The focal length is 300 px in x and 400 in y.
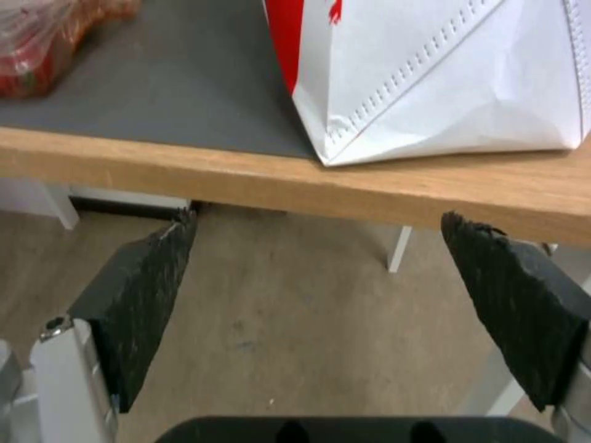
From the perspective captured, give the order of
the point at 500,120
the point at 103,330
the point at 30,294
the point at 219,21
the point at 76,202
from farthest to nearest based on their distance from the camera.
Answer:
the point at 76,202, the point at 30,294, the point at 219,21, the point at 500,120, the point at 103,330

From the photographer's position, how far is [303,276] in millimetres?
1098

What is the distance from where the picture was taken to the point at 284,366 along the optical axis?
90.6 cm

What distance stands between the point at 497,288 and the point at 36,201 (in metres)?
1.508

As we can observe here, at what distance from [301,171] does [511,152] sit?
0.181 meters

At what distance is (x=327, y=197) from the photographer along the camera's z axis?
0.734ft

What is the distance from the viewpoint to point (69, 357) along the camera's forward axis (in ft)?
0.211

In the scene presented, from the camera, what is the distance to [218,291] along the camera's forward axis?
1.048m

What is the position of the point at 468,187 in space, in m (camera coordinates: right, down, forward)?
(0.132, -0.018, 0.226)

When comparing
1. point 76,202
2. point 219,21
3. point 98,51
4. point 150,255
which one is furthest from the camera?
point 76,202

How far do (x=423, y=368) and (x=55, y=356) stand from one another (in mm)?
1022

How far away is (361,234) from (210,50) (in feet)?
3.294

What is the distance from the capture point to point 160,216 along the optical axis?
122.1 cm

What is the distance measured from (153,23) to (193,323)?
77.3cm

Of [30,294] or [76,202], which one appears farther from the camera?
[76,202]

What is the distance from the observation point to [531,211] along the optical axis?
0.219m

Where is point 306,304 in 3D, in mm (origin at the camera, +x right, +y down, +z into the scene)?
(39, 221, 1030)

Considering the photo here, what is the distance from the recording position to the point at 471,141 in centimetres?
22.6

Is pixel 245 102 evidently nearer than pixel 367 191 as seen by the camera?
No

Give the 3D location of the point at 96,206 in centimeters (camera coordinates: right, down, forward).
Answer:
(-80.8, -4.0, 120.8)

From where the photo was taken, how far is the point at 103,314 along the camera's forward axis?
0.072m

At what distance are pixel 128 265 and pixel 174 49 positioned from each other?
0.933 feet
